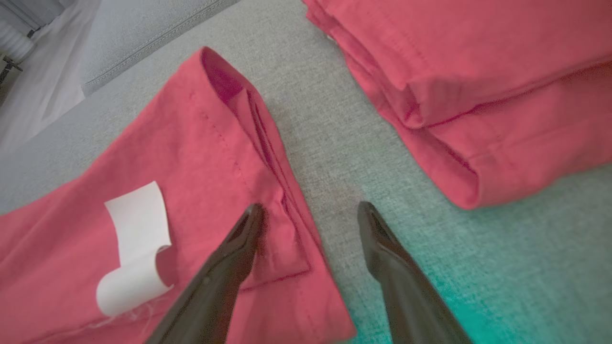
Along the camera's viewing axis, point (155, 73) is 20 cm out.
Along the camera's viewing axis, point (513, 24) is 8 cm out.
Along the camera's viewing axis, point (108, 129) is 18 cm out.
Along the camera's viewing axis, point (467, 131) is 8 cm out.
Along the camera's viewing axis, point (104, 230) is 11 cm out.
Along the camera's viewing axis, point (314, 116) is 12 cm out.
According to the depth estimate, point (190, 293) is 7 cm from the camera.
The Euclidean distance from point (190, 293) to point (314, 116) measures 10 cm.
